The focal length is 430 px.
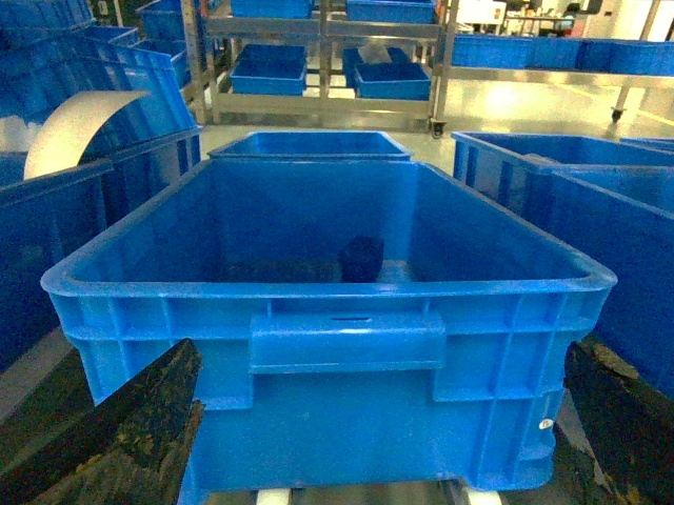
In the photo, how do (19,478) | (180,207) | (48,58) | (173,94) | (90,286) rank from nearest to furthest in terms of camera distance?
(19,478) < (90,286) < (180,207) < (48,58) < (173,94)

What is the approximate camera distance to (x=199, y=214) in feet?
1.665

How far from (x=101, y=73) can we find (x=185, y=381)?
709 millimetres

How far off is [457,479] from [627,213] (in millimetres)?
317

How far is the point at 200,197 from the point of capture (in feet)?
1.670

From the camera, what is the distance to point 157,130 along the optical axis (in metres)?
0.764

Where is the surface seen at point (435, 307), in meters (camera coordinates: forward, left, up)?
(0.228, -0.047, -0.024)

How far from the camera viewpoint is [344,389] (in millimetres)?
248

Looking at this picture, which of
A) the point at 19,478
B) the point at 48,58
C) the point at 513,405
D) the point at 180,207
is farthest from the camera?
the point at 48,58

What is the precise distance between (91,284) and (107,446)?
174 millimetres

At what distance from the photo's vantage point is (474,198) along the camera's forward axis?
0.423m

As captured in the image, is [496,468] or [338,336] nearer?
[338,336]

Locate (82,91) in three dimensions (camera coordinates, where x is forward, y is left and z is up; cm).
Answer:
(60.6, 38.0, 25.0)

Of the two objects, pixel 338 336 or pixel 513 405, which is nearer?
pixel 338 336

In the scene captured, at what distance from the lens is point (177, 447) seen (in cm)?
8.6

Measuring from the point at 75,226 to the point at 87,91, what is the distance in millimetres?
237

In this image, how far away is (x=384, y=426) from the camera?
265 mm

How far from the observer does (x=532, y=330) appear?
238 millimetres

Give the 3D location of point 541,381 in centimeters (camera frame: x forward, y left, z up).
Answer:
(26.1, -12.0, -7.2)

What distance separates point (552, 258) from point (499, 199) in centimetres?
49.4

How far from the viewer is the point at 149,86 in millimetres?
791

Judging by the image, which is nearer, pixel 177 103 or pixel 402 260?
pixel 402 260

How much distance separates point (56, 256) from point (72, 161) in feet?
0.411
